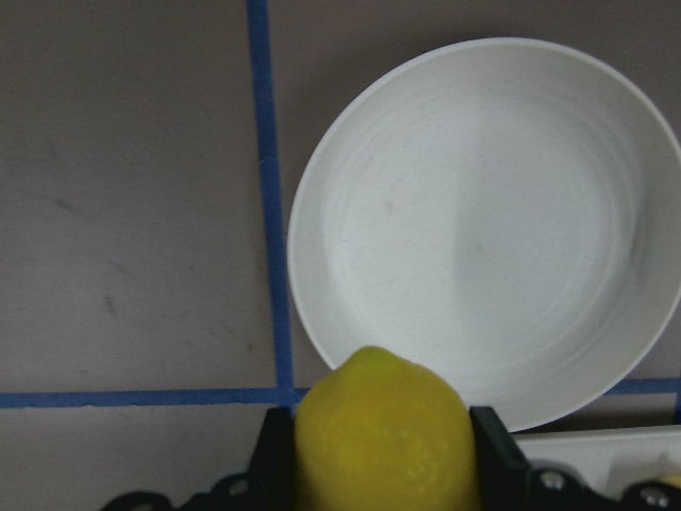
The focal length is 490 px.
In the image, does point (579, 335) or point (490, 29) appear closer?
point (490, 29)

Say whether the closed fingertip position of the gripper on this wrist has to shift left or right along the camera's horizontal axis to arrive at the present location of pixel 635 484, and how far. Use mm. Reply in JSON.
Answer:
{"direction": "right", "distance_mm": 52}

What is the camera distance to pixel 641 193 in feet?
0.816

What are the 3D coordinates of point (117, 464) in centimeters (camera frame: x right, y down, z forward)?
(-13.7, 12.7, 29.9)

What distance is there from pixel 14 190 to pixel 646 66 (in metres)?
0.326

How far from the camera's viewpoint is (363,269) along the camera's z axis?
264 millimetres

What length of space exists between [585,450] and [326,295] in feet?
0.614

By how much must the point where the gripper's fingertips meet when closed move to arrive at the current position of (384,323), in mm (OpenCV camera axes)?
(11, -21, 112)

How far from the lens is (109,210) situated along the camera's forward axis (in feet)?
0.849

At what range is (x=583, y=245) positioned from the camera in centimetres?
26.3

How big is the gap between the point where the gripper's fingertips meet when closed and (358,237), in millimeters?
119

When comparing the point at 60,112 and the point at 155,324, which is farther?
the point at 155,324

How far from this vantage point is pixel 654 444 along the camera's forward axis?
29.6 cm

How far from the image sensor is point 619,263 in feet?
0.864

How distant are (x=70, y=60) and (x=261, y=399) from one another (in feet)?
0.670

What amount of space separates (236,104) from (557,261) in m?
0.186

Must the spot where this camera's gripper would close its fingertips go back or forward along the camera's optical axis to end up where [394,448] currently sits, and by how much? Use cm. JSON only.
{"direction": "back", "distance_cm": 3.5}

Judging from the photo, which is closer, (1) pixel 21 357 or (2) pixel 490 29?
(2) pixel 490 29

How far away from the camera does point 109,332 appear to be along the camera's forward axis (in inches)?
10.90

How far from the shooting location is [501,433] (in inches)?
5.30

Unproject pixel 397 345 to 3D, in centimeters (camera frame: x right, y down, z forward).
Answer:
(3.0, 5.0, 27.5)

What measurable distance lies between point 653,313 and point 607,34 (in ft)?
0.467

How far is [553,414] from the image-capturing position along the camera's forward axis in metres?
0.266

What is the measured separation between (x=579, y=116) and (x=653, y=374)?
6.31 inches

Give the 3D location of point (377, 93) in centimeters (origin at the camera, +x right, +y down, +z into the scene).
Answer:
(1.5, -7.2, 22.1)
